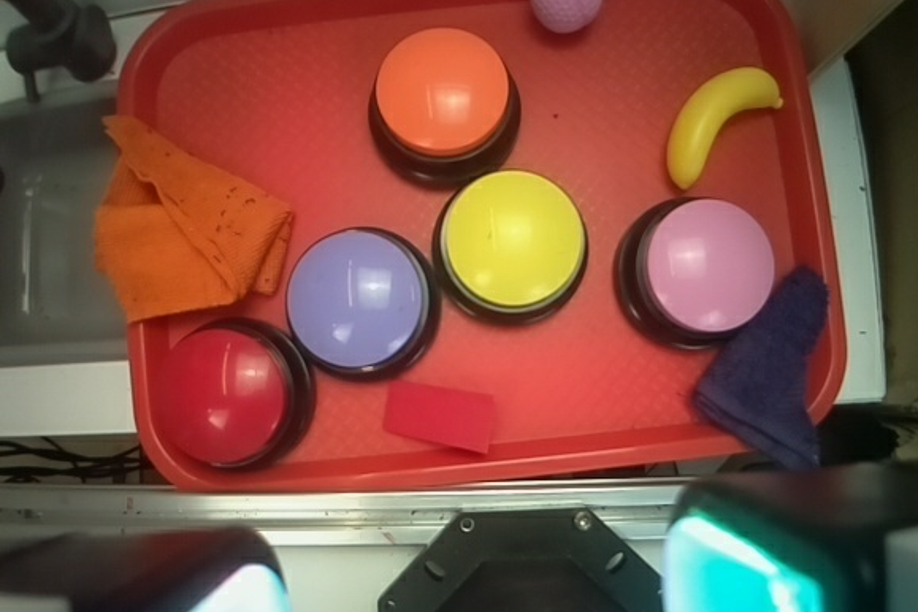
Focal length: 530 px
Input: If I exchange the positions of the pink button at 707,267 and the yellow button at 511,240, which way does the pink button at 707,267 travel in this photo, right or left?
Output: Left
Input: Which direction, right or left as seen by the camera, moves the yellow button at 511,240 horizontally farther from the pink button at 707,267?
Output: Left
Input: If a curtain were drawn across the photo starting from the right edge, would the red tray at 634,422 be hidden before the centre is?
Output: Yes
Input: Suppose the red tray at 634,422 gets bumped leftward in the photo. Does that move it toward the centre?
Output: Yes
